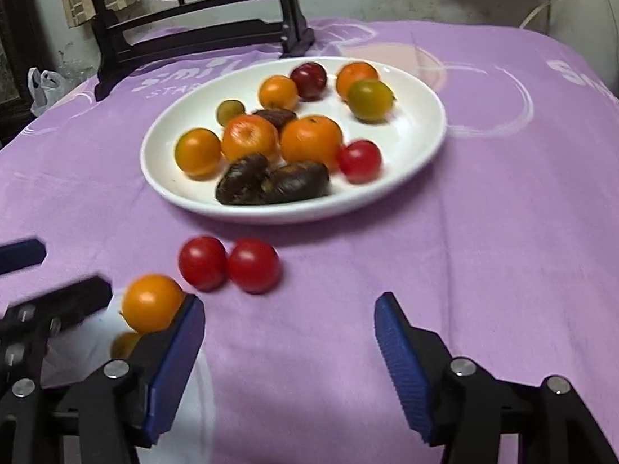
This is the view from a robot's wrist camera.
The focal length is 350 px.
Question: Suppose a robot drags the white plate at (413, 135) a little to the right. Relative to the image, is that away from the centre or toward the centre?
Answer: Away from the centre

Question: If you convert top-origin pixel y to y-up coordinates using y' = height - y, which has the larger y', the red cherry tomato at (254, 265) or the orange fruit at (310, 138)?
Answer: The orange fruit

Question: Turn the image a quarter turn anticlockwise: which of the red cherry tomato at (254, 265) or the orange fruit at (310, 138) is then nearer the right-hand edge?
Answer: The red cherry tomato

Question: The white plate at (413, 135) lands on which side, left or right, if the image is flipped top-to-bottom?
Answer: Right

